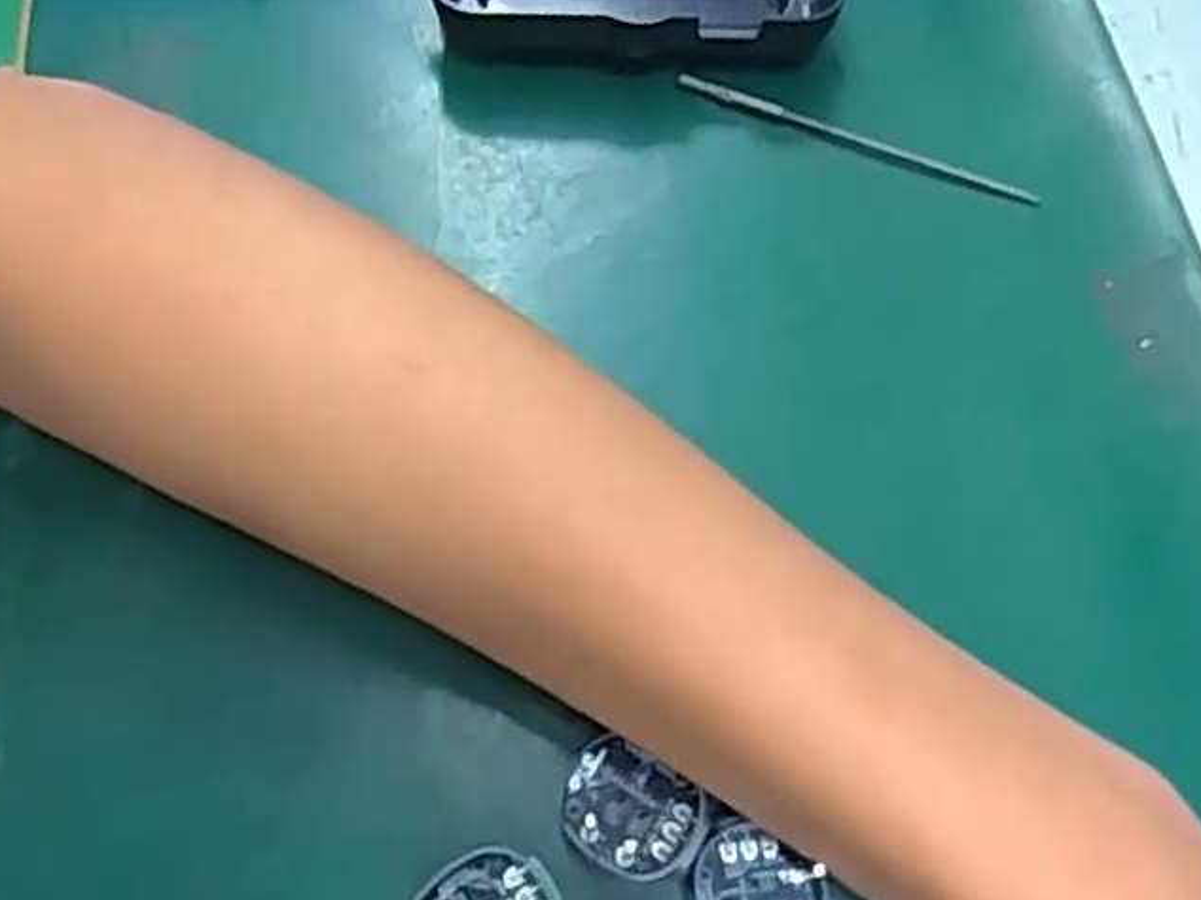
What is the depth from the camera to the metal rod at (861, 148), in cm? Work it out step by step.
Opposite edges: (676, 81), (1038, 206)
Physical size across the view: about 10.2 cm
Apparent size = sqrt((1038 - 676)^2 + (206 - 81)^2) = 383 px
Focal length: about 1220 px
Depth = focal length * physical size / apparent size = 1220 * 10.2 / 383 = 32.5 cm
